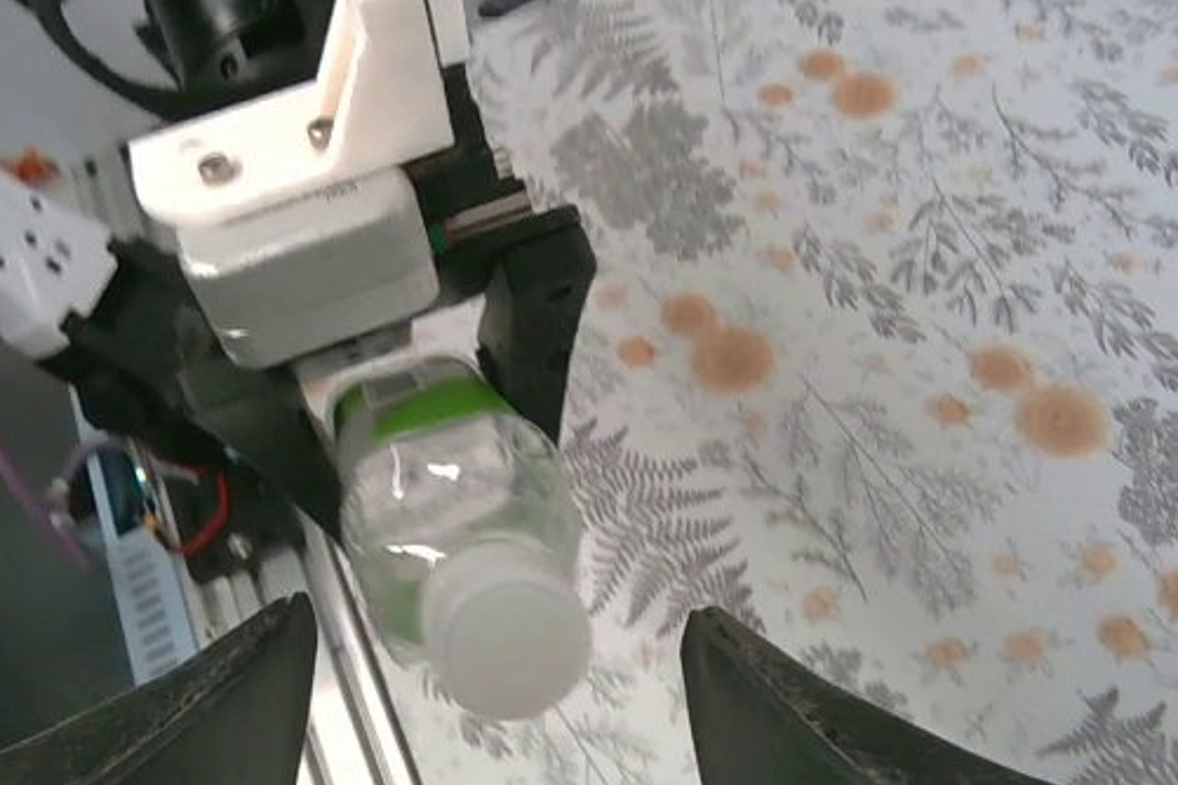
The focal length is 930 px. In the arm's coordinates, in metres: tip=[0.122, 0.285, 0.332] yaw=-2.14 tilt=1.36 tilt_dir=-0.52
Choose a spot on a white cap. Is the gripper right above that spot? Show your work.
White cap: pixel (509, 640)
Spot straight below the gripper: (539, 686)
Offset right in the picture ≈ -0.005 m
Offset up in the picture ≈ 0.008 m
Picture right, in the arm's axes = (cos(yaw), sin(yaw)) = (cos(-2.14), sin(-2.14)) = (-0.539, -0.842)
Picture up, in the arm's axes = (-sin(yaw), cos(yaw)) = (0.842, -0.539)
Move = offset right × picture right + offset up × picture up = -0.005 × (-0.539, -0.842) + 0.008 × (0.842, -0.539) = (0.009, 0.000) m
Target = tip + move = (0.122, 0.285) + (0.009, 0.000) = (0.131, 0.285) m
Length of the move = √(0.009² + 0.000²) = 0.009 m
Lined up (within 0.02 m)? 0.009 < 0.02, so yes
